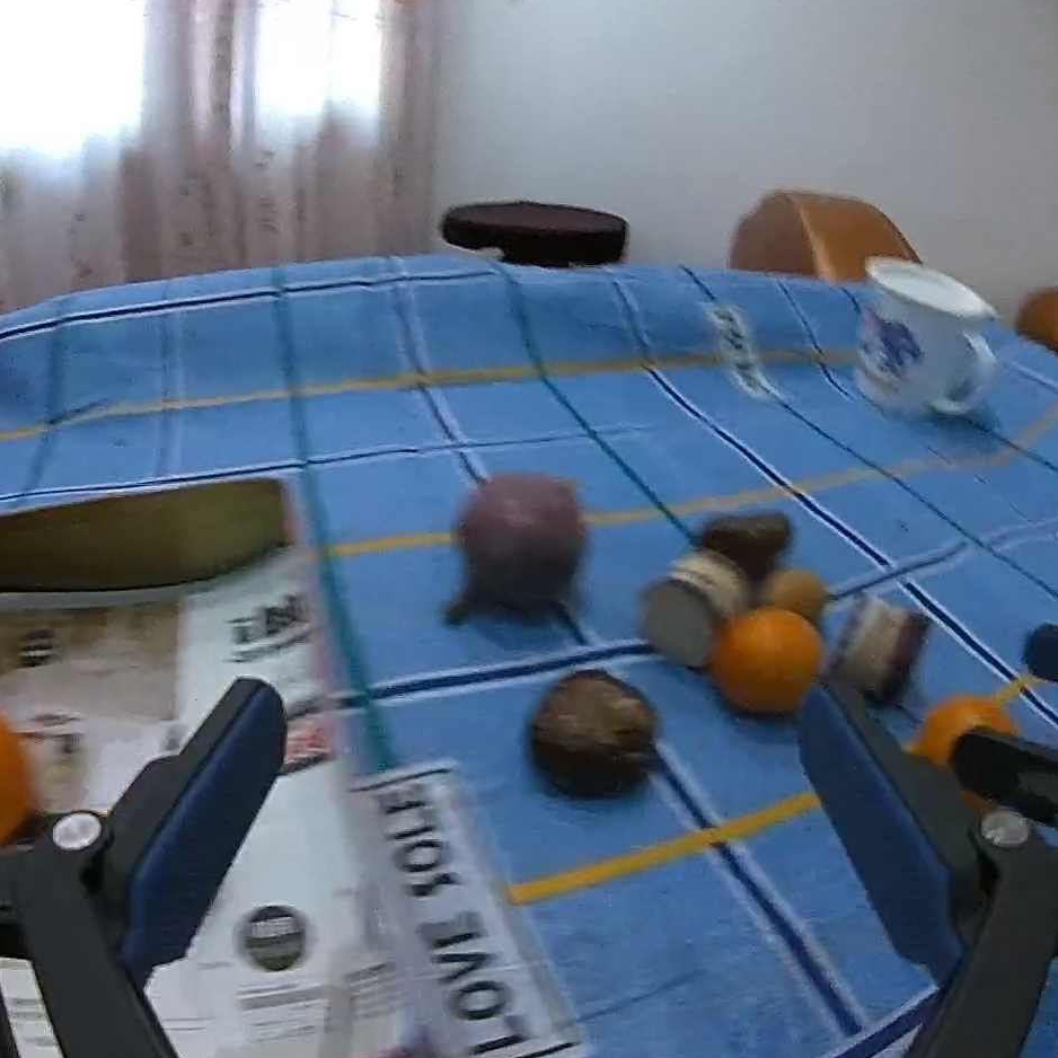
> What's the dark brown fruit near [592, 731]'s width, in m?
0.036
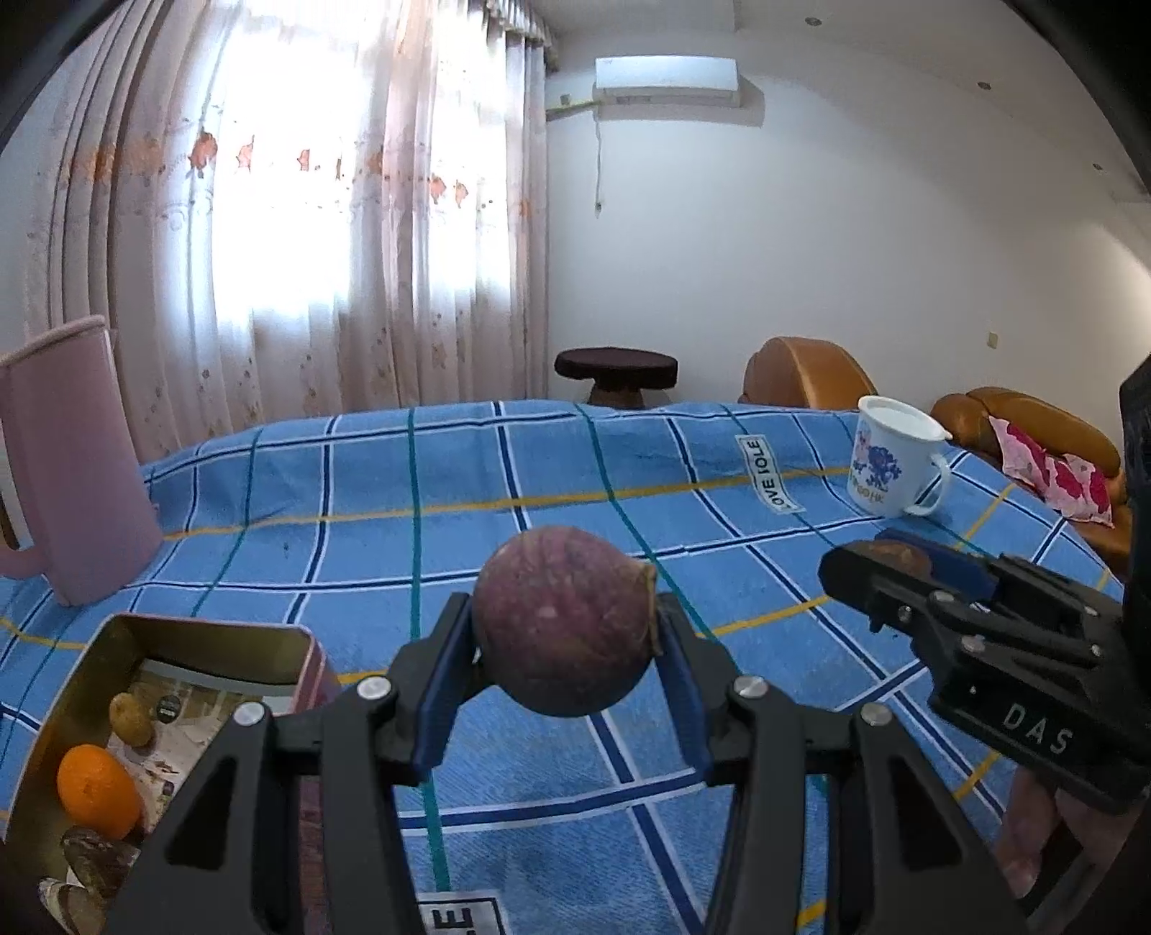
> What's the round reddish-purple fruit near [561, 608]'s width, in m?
0.043
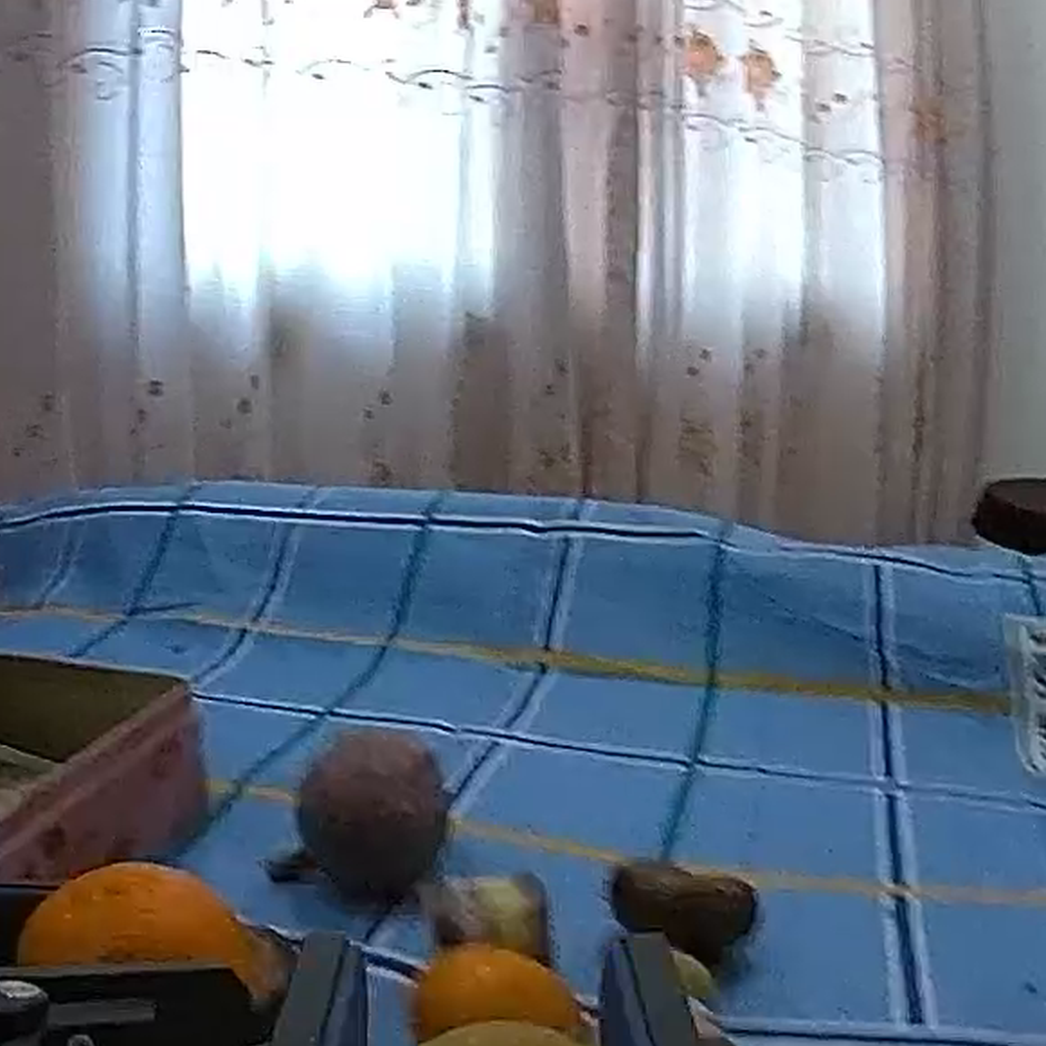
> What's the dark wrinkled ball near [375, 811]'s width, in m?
0.044
